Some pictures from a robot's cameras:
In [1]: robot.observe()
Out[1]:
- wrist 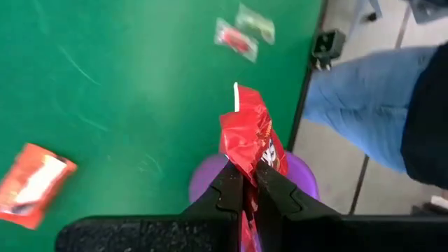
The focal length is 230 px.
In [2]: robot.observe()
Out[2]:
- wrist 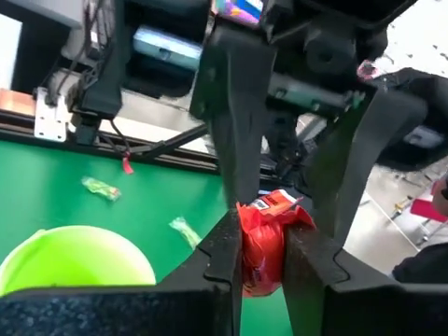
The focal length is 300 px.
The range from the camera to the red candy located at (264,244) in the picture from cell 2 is 3.4 inches.
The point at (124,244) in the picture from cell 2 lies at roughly 14.2 inches from the camera.
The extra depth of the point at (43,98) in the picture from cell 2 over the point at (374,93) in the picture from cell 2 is 20.2 inches.
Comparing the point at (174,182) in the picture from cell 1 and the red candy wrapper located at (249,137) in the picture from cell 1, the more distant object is the point at (174,182) in the picture from cell 1.
